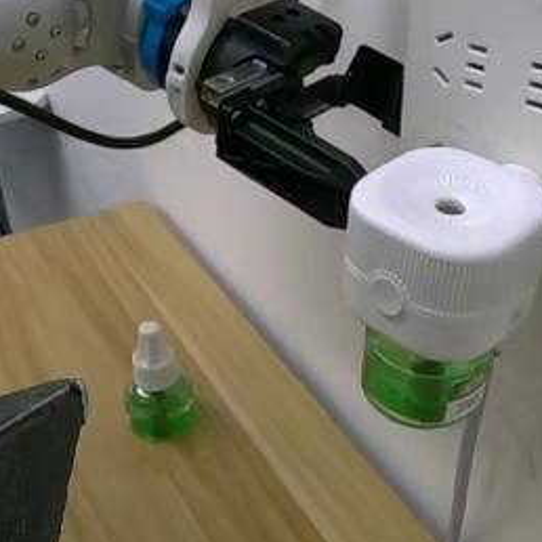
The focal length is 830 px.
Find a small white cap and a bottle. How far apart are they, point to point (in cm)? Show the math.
Small white cap: at (154, 360), depth ≈ 49.2 cm
Bottle: at (162, 406), depth ≈ 51.1 cm
Offset across the image ≈ 3.0 cm
Depth offset = 51.1 − 49.2 = 1.9 cm
Total distance = √(offset across the image² + depth offset²) = √(3.0² + 1.9²) = 3.6 cm
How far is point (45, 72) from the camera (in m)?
0.33
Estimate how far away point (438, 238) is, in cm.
22.3
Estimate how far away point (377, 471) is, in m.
0.49
